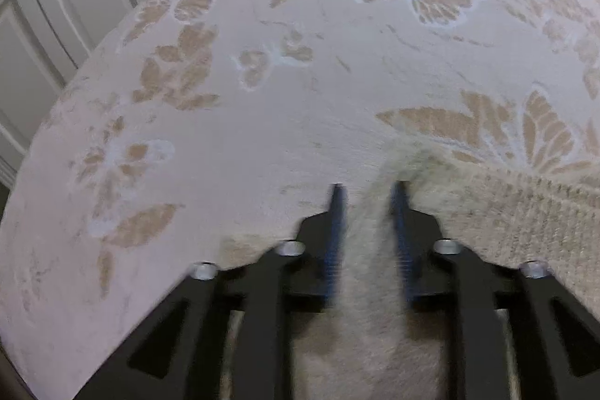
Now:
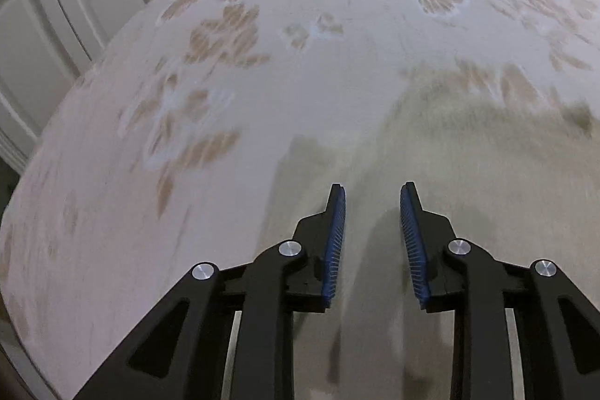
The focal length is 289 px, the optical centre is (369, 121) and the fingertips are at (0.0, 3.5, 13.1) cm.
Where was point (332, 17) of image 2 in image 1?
[300, 34]
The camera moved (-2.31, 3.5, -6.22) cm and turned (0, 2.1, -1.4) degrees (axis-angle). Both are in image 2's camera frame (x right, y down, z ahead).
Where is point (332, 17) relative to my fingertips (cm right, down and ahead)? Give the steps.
In image 1: (300, 34)
Lens distortion: small
With the camera's turn undone = (300, 34) rotated by (0, -2.1, 1.4) degrees = (291, 31)
Shift in x = 291 - 332 = -41 px
Pixels from centre = 291 - 369 = -78 px
Depth = (focal length * move right - pixels from centre * move ahead) / shift = (289 * (-2.31) - (-78) * (-6.22)) / (-41) = (-667.59 - 485.16) / (-41) = -1152.75 / (-41) = 28.1 cm
Right of the camera ~ -3.8 cm
Down from the camera ~ -10.6 cm
From the fingertips = (right, down, depth) - fingertips = (-3.8, -10.6, 28.1) - (0.0, 3.5, 13.1) = (-3.8, -14.1, 15.0) cm
Between the fingers? no
